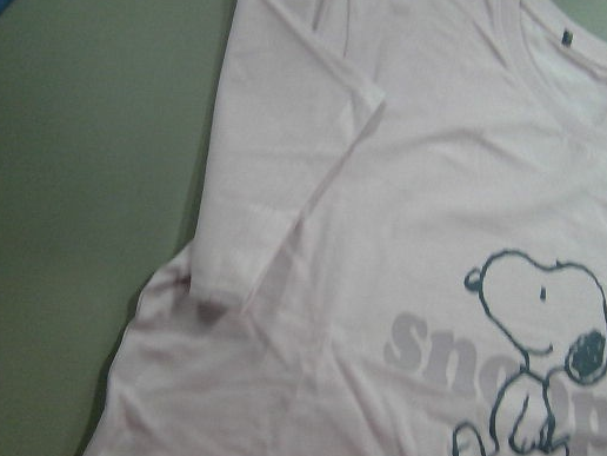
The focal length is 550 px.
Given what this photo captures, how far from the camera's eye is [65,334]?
286mm

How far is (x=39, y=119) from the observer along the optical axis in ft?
1.00

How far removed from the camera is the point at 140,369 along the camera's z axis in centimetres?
29.0

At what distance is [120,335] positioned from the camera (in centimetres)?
29.4

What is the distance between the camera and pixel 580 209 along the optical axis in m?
0.41

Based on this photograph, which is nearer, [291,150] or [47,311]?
[47,311]

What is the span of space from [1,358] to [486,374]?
0.948 feet

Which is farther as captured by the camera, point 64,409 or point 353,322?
point 353,322

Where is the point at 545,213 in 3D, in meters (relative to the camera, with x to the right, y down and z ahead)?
(0.172, -0.010, 0.396)

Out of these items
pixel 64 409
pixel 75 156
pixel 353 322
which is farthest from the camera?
pixel 353 322

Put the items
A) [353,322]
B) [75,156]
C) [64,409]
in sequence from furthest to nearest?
[353,322] → [75,156] → [64,409]

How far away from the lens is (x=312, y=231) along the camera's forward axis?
1.112 ft

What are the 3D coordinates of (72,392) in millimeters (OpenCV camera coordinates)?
(-121, 87, 281)

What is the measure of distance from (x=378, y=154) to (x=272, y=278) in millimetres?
110

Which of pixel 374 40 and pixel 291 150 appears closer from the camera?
pixel 291 150

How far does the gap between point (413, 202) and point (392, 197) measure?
0.050ft

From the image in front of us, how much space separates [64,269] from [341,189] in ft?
0.56

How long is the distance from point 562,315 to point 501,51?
19.5 centimetres

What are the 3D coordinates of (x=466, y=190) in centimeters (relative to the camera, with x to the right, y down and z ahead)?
(11.1, -2.6, 37.9)

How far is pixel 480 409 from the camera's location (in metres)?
0.35

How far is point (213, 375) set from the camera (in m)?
0.30

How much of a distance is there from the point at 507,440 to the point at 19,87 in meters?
0.37

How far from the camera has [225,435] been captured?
29.8 centimetres
